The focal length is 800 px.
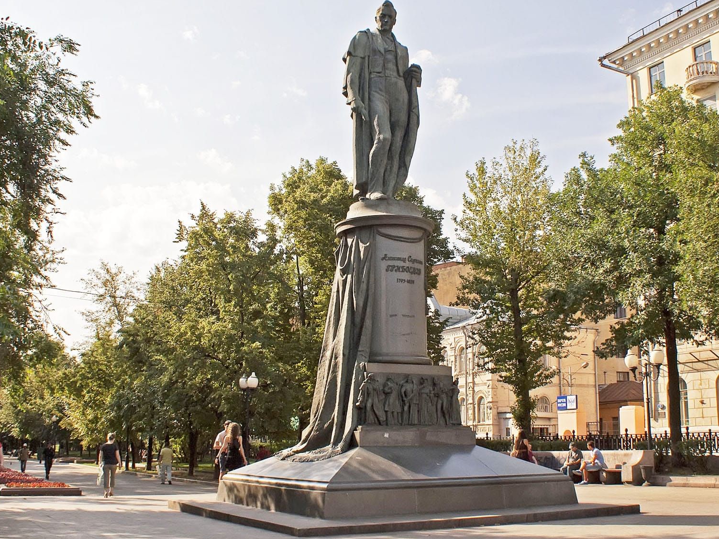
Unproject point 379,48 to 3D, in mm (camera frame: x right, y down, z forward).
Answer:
(331, -3744, 13523)

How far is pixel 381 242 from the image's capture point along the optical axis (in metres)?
12.4

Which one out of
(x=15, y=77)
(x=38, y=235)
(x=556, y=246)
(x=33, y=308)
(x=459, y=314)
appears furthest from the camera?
(x=459, y=314)

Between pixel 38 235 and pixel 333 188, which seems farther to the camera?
pixel 333 188

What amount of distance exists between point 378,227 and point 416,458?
3.64 m

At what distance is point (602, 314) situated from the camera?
30.0m

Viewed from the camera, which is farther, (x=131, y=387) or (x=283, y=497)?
(x=131, y=387)

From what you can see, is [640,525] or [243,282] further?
[243,282]

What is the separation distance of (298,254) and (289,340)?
4.24 m

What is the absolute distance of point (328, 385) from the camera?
12261mm

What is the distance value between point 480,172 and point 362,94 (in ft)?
71.8

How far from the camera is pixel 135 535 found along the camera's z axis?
9.29 metres

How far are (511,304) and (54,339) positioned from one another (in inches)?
723

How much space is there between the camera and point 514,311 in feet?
107

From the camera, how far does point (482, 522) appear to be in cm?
952

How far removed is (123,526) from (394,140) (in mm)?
7409

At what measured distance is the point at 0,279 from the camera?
17.5 m

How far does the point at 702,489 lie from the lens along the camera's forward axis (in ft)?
63.9

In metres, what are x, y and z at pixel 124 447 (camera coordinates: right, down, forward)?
(-16.92, 12.85, 57.62)

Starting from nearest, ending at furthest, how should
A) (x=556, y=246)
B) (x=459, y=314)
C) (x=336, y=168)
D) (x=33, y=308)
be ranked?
(x=33, y=308)
(x=556, y=246)
(x=336, y=168)
(x=459, y=314)

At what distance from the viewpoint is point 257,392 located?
29.5 m

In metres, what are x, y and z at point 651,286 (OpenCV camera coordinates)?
(9.97, 0.59, 27.39)

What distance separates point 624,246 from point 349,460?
20537 millimetres
